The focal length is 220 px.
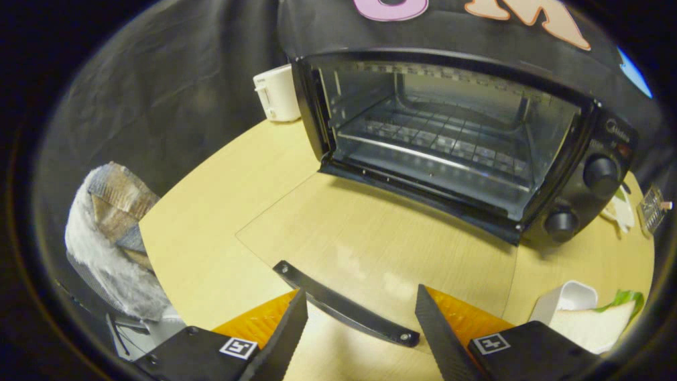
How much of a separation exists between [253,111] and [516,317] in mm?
954

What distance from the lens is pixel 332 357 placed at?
5.38 inches

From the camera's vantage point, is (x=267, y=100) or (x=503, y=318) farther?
(x=267, y=100)

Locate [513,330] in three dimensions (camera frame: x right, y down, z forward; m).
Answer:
(0.074, 0.069, 0.052)

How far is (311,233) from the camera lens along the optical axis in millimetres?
255

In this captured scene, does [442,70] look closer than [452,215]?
Yes

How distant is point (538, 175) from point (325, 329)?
0.859 feet

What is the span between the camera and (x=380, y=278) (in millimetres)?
197

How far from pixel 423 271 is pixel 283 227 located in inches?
6.98

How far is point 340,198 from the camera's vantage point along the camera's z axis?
28.8 centimetres

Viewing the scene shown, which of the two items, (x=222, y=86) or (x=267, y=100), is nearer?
(x=267, y=100)

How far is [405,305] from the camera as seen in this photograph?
6.67 inches

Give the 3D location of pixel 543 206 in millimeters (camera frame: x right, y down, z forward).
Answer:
(180, 12, 132)

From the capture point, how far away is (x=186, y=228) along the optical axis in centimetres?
31.5

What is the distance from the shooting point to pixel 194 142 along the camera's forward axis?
671 mm

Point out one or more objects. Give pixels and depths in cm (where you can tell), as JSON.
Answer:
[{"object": "dark curved handle", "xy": [346, 305], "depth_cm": 16.2}, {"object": "wire rack", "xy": [440, 141]}, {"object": "glass door", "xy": [359, 238]}, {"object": "black toaster oven", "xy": [466, 137]}, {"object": "white mug", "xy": [278, 94], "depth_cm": 45.6}, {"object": "food", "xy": [594, 325]}]

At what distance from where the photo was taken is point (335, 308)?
0.16 m

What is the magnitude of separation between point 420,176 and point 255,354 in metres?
0.25
